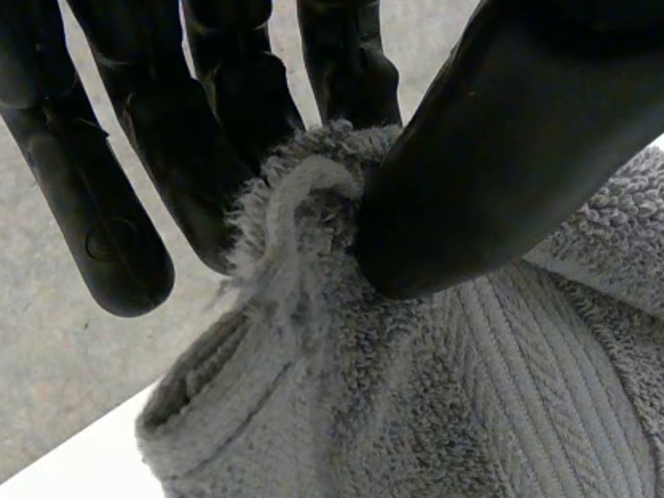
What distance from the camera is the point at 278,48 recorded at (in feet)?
2.616

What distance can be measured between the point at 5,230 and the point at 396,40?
55.1 centimetres

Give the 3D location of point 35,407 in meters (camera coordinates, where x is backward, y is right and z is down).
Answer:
(-0.672, -0.329, 0.176)

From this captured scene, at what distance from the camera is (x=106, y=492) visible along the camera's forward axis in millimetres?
528

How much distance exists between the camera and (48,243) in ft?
2.222

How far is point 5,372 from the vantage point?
0.658 metres

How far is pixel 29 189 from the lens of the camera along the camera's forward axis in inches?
26.30

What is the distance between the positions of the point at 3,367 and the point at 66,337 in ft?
0.232

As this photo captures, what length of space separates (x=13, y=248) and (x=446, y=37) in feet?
2.077

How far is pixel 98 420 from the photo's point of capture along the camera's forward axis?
0.697 meters

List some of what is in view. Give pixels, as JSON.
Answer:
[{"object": "towel", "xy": [570, 393]}]

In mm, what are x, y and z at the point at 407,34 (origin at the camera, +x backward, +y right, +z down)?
(-883, 103, -291)

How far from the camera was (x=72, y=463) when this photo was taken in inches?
24.19

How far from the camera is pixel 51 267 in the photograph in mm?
679
